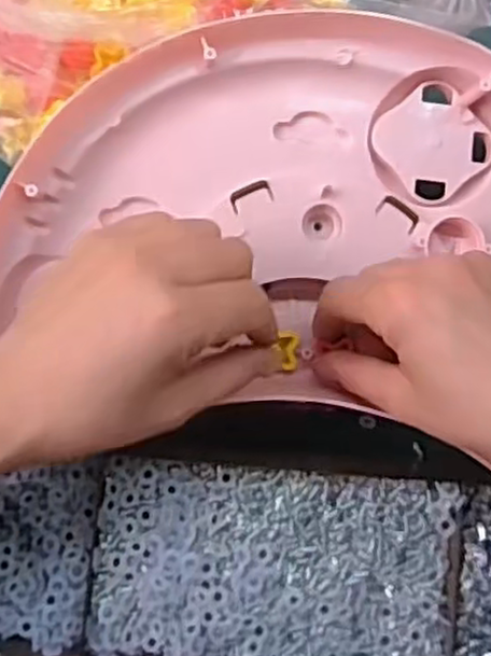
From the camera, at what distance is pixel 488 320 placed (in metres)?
0.327

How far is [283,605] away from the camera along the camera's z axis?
0.421 m

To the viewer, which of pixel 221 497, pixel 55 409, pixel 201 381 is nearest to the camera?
pixel 55 409

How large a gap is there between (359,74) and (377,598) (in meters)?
0.272

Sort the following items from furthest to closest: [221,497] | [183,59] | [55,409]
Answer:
[221,497] > [183,59] > [55,409]

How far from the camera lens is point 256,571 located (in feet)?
1.368

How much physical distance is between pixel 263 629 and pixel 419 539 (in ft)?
0.301

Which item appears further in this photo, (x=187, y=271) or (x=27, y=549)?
(x=27, y=549)

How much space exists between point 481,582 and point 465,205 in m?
0.193

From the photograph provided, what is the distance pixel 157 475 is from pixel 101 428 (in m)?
0.107

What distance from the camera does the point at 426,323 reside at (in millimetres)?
328

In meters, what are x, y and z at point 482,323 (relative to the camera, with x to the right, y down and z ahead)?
(0.098, -0.003, 0.326)

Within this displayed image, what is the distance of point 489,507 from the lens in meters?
0.428

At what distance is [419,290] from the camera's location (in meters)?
0.333

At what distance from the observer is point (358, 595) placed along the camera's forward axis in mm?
423

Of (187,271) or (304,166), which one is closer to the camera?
(187,271)

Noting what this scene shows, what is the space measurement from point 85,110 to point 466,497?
0.276 metres

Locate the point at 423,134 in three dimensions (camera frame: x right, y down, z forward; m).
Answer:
(0.096, -0.105, 0.407)

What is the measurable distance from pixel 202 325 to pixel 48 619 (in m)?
0.200

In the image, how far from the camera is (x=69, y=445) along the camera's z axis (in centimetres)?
30.6

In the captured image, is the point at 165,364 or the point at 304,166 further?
the point at 304,166

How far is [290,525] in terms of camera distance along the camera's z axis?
416 millimetres

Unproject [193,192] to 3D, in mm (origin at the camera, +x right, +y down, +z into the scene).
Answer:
(-28, -73, 407)
